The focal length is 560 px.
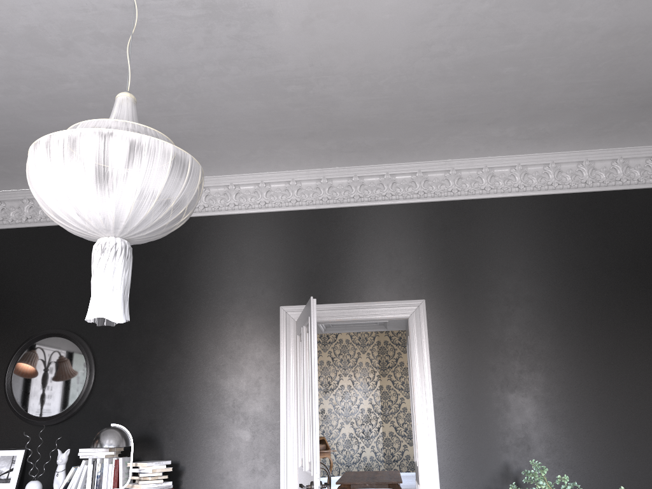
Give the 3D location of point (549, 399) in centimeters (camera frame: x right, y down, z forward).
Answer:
(197, 127, 499)

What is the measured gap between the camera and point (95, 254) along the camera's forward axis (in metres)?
2.50

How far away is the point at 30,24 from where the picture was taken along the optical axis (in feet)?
11.8

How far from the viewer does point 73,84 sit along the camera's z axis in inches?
167

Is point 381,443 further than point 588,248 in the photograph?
Yes

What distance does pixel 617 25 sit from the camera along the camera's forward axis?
3.76 m

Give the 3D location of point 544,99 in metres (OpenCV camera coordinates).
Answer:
(1.77, -1.28, 4.59)

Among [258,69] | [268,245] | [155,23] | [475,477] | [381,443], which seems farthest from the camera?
[381,443]

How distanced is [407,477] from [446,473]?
357 inches

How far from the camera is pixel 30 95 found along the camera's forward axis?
4363 millimetres

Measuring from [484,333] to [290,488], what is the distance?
2236 millimetres

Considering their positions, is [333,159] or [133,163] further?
[333,159]

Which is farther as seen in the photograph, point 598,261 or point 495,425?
point 598,261

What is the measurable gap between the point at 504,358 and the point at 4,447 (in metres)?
4.78

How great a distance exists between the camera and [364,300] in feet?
17.8

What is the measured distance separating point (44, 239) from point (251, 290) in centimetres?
233

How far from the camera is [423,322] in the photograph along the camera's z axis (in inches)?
207

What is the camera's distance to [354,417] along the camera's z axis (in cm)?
1340

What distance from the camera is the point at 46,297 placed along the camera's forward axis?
227 inches

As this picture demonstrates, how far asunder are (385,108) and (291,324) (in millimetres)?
2179

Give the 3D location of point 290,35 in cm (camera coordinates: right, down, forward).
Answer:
(-24, -147, 377)

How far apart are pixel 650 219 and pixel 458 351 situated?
7.32 ft

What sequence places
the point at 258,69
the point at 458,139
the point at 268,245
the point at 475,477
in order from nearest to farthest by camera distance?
the point at 258,69, the point at 475,477, the point at 458,139, the point at 268,245
